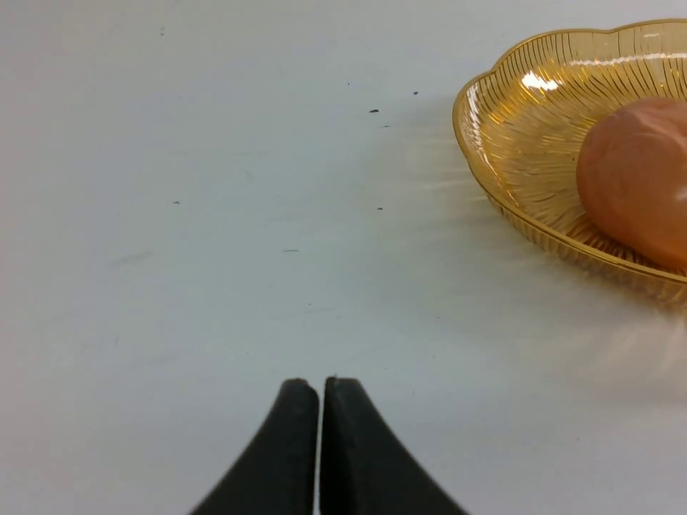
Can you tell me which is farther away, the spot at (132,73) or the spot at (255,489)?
The spot at (132,73)
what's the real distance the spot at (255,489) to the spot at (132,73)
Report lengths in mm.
449 millimetres
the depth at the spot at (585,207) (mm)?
318 millimetres
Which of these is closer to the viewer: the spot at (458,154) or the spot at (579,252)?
The spot at (579,252)
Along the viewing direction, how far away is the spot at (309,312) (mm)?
292 millimetres
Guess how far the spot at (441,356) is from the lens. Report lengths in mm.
273 millimetres
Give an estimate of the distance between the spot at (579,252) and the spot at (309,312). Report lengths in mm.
118 millimetres
